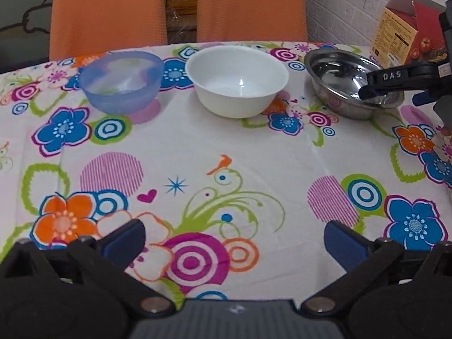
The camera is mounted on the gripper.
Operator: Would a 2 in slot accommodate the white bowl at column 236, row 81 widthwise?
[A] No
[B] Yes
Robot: [A] No
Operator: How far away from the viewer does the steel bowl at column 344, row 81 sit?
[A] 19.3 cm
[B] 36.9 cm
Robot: [B] 36.9 cm
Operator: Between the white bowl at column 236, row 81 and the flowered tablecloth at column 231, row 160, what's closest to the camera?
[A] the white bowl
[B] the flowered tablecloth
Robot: [B] the flowered tablecloth
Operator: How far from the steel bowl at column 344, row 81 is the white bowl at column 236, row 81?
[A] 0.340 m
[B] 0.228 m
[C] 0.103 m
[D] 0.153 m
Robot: [D] 0.153 m
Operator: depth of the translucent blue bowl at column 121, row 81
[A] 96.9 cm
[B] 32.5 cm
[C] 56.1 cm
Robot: [B] 32.5 cm
